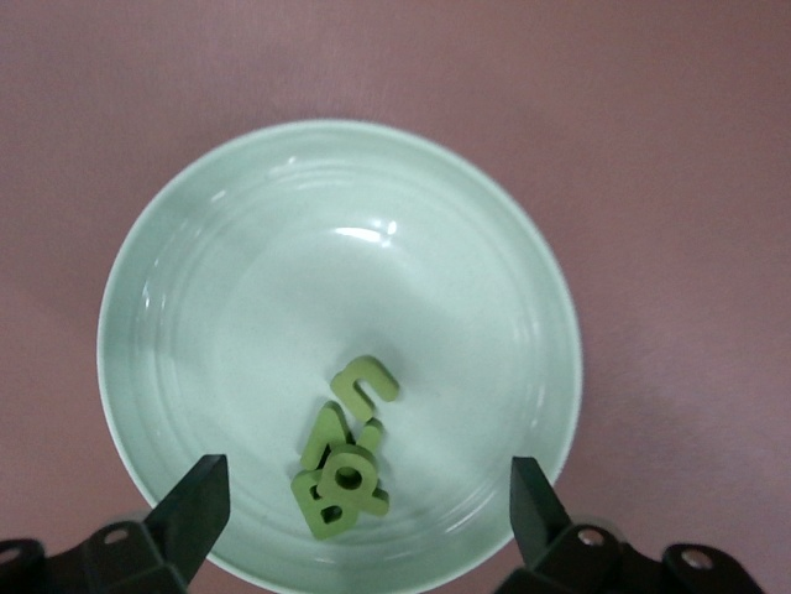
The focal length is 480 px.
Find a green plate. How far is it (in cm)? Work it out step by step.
Pixel: (147, 248)
Edge pixels: (97, 357), (581, 357)
Size in pixels = 581 - 97 = 484 px
Actual size: about 19.7 cm
Distance = focal length * actual size / size in pixels = 480 * 19.7 / 484 = 19.5 cm
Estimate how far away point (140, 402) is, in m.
0.213
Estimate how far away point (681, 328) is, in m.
0.205
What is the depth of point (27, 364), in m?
0.234
